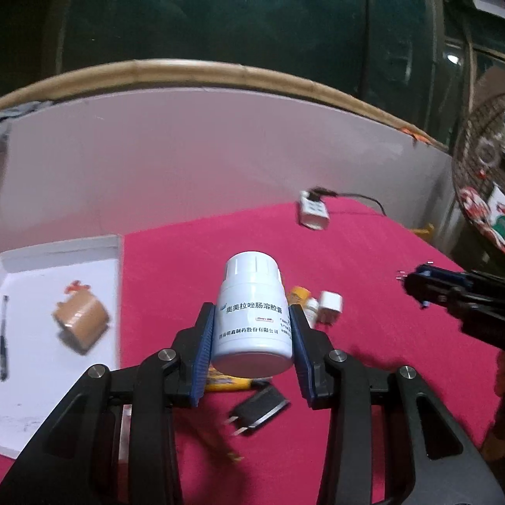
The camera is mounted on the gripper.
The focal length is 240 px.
Is the white pill bottle located at <252, 340>'s pixel column index in the image lower than the tan cylinder located at <82, 316>'s?
a. yes b. no
b
Suppose the tan cylinder located at <82, 316> is moved to where the white pill bottle located at <252, 340> now sits. Which way does it go in the image, left or right?
a. right b. left
a
Cutting a taut straight cable from the camera to each object, which object, the tan cylinder located at <82, 316> or the white pill bottle located at <252, 340>, gets the shorter cable?
a. the white pill bottle b. the tan cylinder
a
